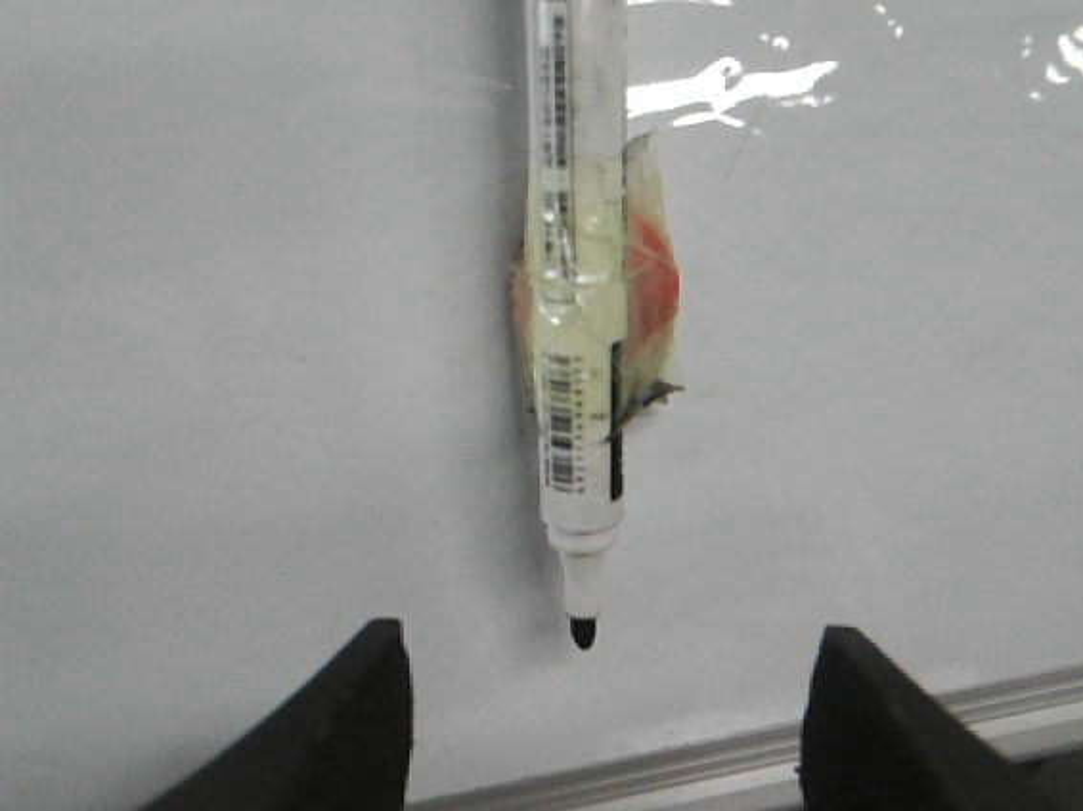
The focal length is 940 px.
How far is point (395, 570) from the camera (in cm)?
18.1
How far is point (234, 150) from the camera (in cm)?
15.6
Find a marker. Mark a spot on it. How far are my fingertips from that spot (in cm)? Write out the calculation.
Where the fingertips would meet: pixel (610, 689), depth ~ 11.6 cm
Marker: pixel (576, 37), depth ~ 14.1 cm
Ahead = object depth - fingertip depth = 14.1 - 11.6 = 2.5 cm
Right of the fingertips ~ -0.5 cm
Down from the fingertips ~ -9.0 cm
Straight-line distance = sqrt(ahead**2 + right**2 + down**2) = sqrt(2.5**2 + (-0.5)**2 + (-9.0)**2) = 9.4 cm
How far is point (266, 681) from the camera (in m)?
0.182
